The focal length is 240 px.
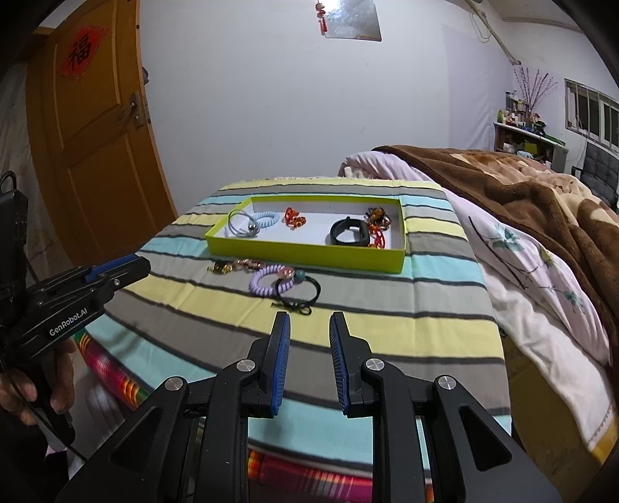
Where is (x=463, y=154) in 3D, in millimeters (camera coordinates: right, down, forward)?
(643, -436, 757)

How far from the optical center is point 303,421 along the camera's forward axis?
0.486 ft

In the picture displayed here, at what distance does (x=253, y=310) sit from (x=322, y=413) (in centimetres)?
13.5

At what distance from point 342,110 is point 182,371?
1.546 meters

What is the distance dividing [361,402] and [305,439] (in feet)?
0.364

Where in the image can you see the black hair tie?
[305, 288]

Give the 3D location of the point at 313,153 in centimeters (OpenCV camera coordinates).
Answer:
(3.6, -67.9, 140.8)

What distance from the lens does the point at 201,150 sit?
1.240 m

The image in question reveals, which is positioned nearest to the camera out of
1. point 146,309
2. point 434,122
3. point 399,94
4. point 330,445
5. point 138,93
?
point 330,445

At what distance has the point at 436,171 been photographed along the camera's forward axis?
0.630 m

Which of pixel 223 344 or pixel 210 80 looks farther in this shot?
pixel 210 80

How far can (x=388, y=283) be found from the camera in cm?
26.2

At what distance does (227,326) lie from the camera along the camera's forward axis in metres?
0.234

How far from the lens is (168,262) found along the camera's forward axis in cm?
35.3

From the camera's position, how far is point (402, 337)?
20.0 centimetres

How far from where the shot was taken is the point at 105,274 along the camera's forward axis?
0.135m

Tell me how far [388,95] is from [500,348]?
5.422 feet

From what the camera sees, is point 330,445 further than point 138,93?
No
